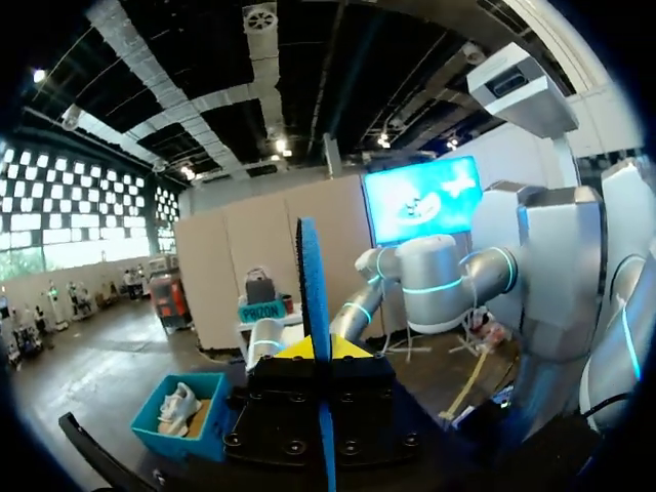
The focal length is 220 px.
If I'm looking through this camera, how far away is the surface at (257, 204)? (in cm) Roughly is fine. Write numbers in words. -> two hundred twenty-five centimetres
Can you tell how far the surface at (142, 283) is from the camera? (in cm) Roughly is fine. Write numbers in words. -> five hundred twenty-six centimetres
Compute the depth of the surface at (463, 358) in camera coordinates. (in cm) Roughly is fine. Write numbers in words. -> one hundred fifty-eight centimetres
